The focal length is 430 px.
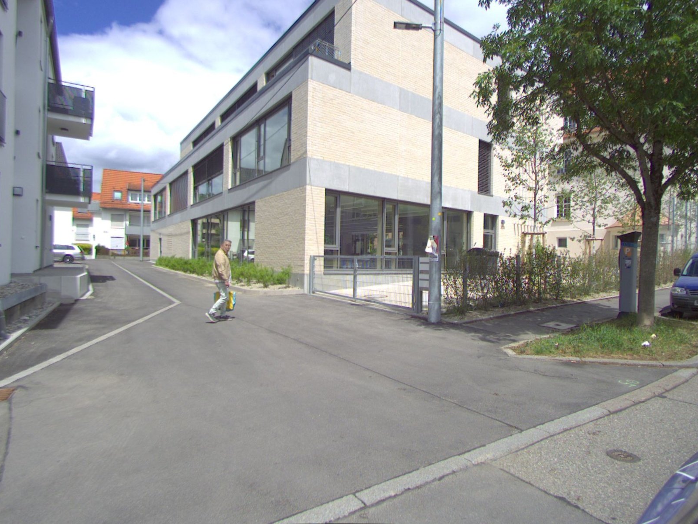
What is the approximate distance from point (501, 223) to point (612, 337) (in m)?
16.8

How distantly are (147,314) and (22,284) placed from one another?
10.6ft

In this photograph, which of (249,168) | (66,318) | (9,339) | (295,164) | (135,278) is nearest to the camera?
(9,339)

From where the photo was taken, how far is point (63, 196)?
16.1 metres

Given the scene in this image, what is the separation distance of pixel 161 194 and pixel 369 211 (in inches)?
1068

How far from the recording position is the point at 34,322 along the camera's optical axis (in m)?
8.08

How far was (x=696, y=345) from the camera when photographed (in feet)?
22.8

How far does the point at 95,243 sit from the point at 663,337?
59494 millimetres

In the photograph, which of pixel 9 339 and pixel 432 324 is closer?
pixel 9 339

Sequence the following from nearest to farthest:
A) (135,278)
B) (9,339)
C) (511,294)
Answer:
(9,339)
(511,294)
(135,278)

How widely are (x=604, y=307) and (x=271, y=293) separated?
970cm

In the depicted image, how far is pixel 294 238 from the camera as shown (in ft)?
51.1

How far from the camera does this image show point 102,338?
23.6ft

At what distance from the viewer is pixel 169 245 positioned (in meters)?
35.7

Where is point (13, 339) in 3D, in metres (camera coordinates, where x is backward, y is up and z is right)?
(-6.55, -1.14, -5.13)

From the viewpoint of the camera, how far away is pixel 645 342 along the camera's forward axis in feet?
22.8

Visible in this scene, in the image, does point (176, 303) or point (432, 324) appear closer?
point (432, 324)

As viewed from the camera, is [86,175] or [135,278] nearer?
[86,175]

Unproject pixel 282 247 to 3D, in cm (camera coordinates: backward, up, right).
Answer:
(-1652, 55, -256)

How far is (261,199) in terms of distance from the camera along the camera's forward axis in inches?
723

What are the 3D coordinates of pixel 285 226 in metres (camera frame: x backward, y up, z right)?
(-16.29, 1.28, -2.41)

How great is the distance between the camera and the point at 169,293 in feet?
48.4

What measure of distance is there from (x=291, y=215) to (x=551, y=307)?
9.05 m
